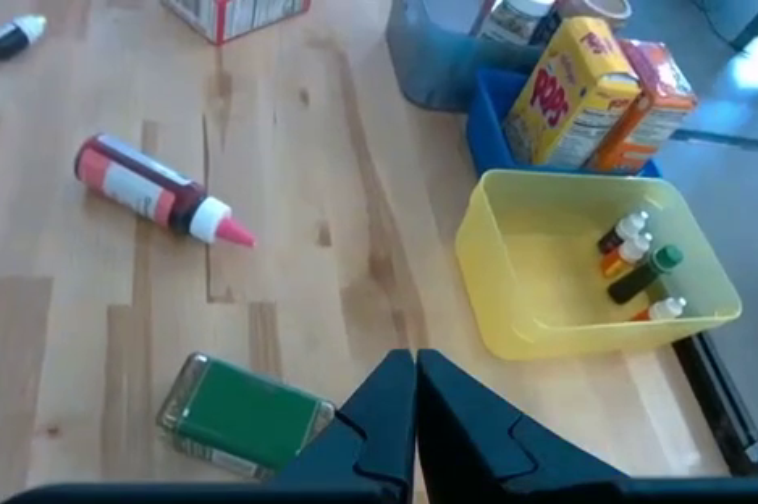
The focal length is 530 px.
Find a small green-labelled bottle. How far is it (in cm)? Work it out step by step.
Location: (666, 257)
Edges: (611, 298), (679, 249)
Apparent size = √((679 − 611)² + (298 − 249)²) = 84 px
Real size ≈ 6.4 cm
Distance = focal length × real size / apparent size = 530 × 6.4 / 84 = 40.4 cm
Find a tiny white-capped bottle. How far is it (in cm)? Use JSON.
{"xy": [7, 41], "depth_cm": 37.2}
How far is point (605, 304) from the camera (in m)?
0.428
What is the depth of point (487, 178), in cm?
36.9
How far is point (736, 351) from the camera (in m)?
1.621
